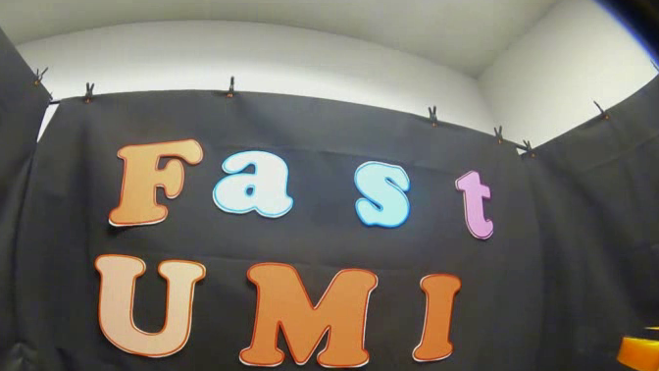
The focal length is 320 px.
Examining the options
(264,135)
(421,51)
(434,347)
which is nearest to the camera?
(434,347)

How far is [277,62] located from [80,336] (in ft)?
7.154

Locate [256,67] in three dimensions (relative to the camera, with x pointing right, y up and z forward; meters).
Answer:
(-0.443, 0.962, 2.037)

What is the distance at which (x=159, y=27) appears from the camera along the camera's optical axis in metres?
2.042

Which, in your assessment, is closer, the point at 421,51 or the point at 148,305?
the point at 148,305

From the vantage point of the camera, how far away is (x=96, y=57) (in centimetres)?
174.5

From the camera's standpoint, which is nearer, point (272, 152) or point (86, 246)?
point (86, 246)

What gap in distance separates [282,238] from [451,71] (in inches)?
111.07

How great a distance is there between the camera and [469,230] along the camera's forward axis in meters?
1.006

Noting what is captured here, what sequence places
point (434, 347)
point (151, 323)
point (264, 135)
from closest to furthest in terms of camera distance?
point (151, 323), point (434, 347), point (264, 135)

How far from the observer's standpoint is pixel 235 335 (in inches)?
26.40

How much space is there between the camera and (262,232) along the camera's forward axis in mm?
817

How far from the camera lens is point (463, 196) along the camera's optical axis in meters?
1.067

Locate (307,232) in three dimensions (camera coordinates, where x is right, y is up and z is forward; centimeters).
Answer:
(-5.9, -14.4, 85.0)

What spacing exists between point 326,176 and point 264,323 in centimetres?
51.4

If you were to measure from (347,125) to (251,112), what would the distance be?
32.9 centimetres

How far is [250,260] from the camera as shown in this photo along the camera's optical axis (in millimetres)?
771

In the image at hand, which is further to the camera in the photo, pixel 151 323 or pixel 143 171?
pixel 143 171

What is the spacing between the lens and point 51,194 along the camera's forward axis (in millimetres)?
654

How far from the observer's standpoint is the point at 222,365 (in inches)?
24.60

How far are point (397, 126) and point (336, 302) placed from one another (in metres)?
0.749

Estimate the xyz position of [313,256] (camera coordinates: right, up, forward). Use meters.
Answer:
(-0.040, -0.214, 0.818)

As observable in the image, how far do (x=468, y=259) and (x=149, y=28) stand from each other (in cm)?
277.3
